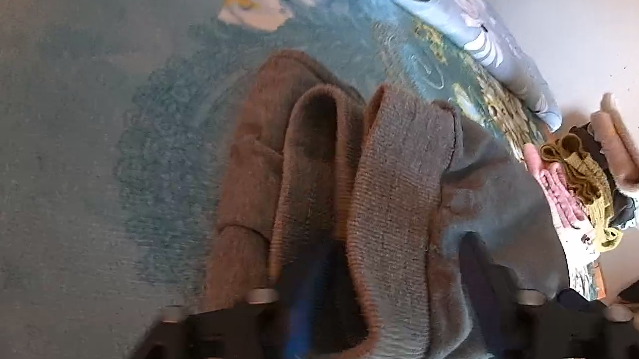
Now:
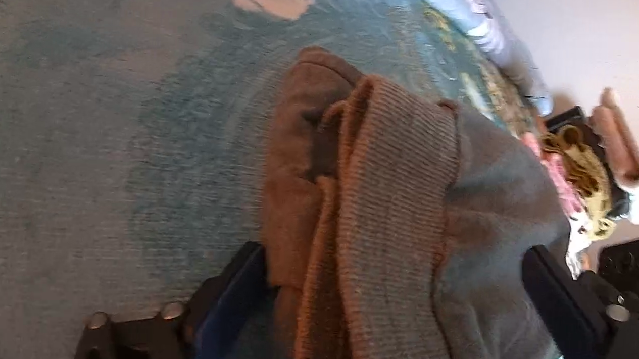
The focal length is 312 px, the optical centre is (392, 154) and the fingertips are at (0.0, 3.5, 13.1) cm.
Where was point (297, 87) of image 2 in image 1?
[267, 76]
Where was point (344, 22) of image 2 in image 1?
[322, 33]
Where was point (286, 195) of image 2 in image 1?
[246, 157]
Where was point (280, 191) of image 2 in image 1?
[241, 154]
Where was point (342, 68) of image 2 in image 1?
[311, 64]
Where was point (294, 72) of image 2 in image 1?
[265, 66]
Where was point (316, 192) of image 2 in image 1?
[272, 154]
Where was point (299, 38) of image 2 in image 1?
[274, 45]
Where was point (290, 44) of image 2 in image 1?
[265, 49]
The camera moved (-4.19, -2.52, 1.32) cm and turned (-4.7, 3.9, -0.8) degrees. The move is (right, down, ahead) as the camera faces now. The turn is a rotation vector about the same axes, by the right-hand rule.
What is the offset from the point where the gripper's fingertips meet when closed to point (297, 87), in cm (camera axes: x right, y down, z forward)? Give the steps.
Match in image 1: (267, 76)
Lens distortion: too large to triangulate
Estimated depth ≈ 14.8 cm
Right of the camera ≈ -4.7 cm
Down from the camera ≈ -3.4 cm
From the fingertips = (right, down, depth) - fingertips = (-4.7, -3.4, 14.8) - (0.0, 3.5, 13.1) = (-4.7, -6.9, 1.7) cm
Between the fingers? no
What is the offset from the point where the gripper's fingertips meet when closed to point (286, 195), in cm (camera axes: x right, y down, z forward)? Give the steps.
Match in image 1: (246, 157)
Lens distortion: too large to triangulate
Estimated depth ≈ 11.6 cm
Right of the camera ≈ -4.1 cm
Down from the camera ≈ 1.6 cm
From the fingertips = (right, down, depth) - fingertips = (-4.1, 1.6, 11.6) - (0.0, 3.5, 13.1) = (-4.1, -1.9, -1.5) cm
Between the fingers? no
